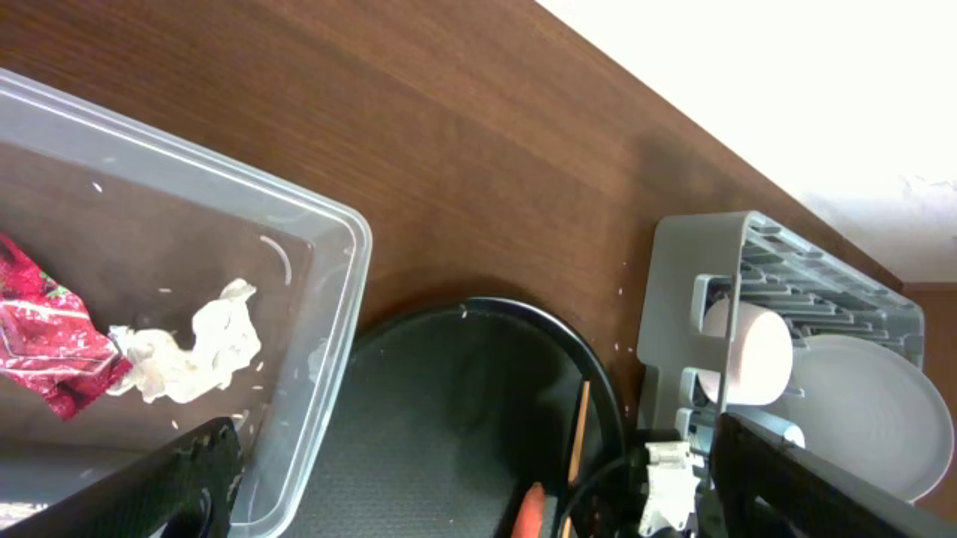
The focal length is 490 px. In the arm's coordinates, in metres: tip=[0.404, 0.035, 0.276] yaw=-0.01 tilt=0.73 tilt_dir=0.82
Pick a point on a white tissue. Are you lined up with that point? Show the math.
White tissue: at (174, 372)
Going straight down, the gripper lands at: (268, 336)
Error right in the image ~ -0.056 m
Error up in the image ~ -0.019 m
Image right, in the arm's axes = (cos(yaw), sin(yaw)) = (cos(-0.01), sin(-0.01)) = (1.000, -0.010)
Image up, in the arm's axes = (-sin(yaw), cos(yaw)) = (0.010, 1.000)
Move = error right * image right + error up * image up = -0.056 * (1.000, -0.010) + (-0.019) * (0.010, 1.000) = (-0.056, -0.018) m
Goal = tip + move = (0.404, 0.035) + (-0.056, -0.018) = (0.348, 0.017) m
Length of the move = sqrt((-0.056)**2 + (-0.018)**2) = 0.059 m
Lined up (within 0.02 m)? 0.059 >= 0.02, so no
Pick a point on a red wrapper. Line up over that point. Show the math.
Red wrapper: at (62, 359)
Going straight down, the gripper lands at: (268, 336)
Error right in the image ~ -0.110 m
Error up in the image ~ -0.008 m
Image right, in the arm's axes = (cos(yaw), sin(yaw)) = (cos(-0.01), sin(-0.01)) = (1.000, -0.010)
Image up, in the arm's axes = (-sin(yaw), cos(yaw)) = (0.010, 1.000)
Move = error right * image right + error up * image up = -0.110 * (1.000, -0.010) + (-0.008) * (0.010, 1.000) = (-0.110, -0.007) m
Goal = tip + move = (0.404, 0.035) + (-0.110, -0.007) = (0.294, 0.028) m
Length of the move = sqrt((-0.110)**2 + (-0.007)**2) = 0.110 m
Already lined up (within 0.02 m)? 0.110 >= 0.02, so no
